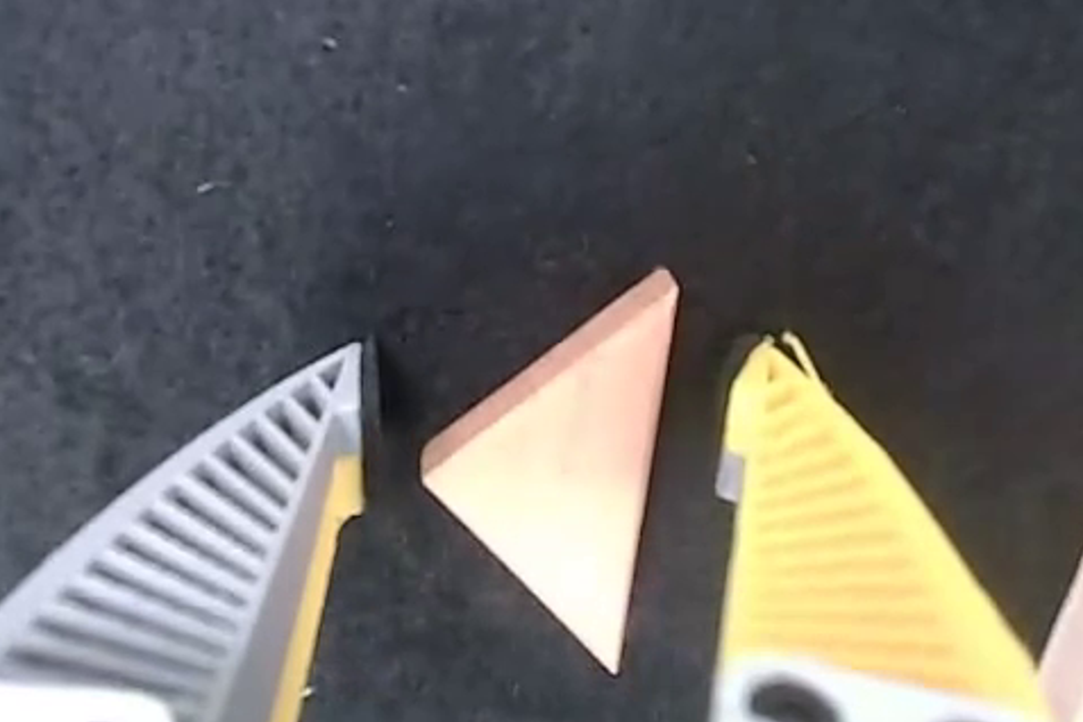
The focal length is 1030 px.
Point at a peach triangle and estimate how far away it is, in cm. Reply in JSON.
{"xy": [539, 471], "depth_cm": 11.3}
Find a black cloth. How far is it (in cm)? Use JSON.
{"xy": [196, 39], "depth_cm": 10.3}
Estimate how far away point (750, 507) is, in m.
0.096
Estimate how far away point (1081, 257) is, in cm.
11.1
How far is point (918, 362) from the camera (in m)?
0.114
